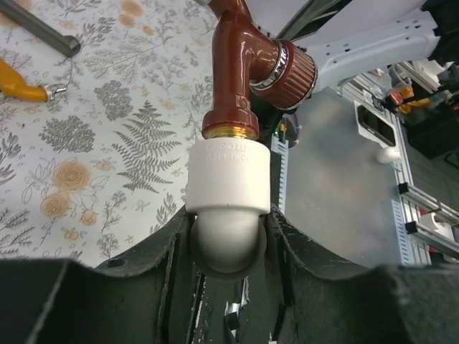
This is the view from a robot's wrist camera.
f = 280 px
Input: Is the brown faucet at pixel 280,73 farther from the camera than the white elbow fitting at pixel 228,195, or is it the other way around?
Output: brown faucet
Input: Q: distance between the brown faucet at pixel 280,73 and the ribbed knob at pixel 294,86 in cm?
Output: 1.3
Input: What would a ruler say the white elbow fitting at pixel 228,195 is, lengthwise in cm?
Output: 5.7
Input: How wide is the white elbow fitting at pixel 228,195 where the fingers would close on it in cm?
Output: 3.5
